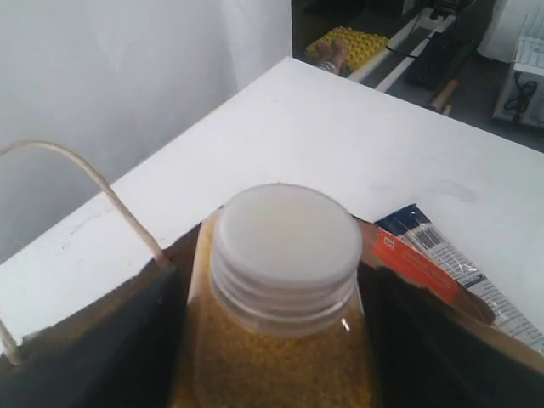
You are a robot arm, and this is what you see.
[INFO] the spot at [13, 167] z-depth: 21.5 in
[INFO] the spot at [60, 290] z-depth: 19.3 in
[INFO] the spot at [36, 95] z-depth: 20.8 in
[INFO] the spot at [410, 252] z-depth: 12.4 in
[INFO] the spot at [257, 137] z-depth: 25.8 in
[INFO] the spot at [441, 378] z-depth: 2.8 in
